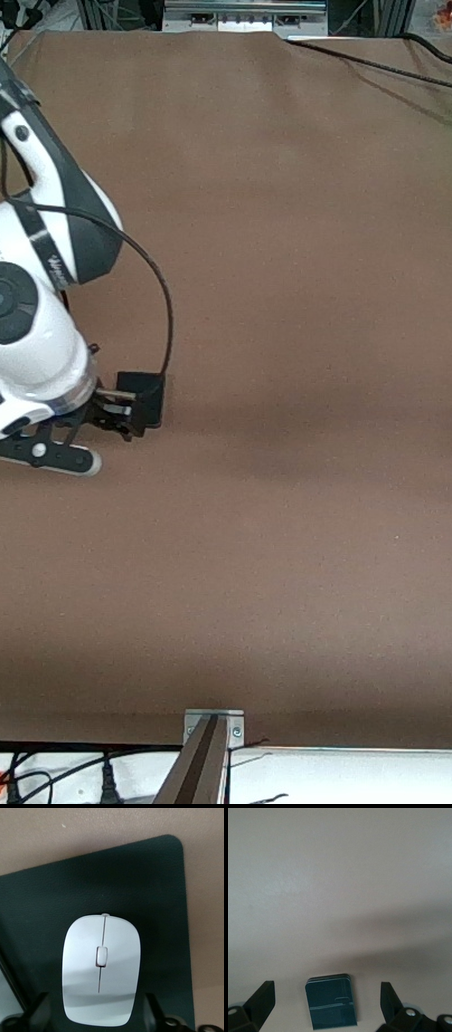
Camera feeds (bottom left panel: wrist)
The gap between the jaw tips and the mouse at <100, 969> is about 31 mm.
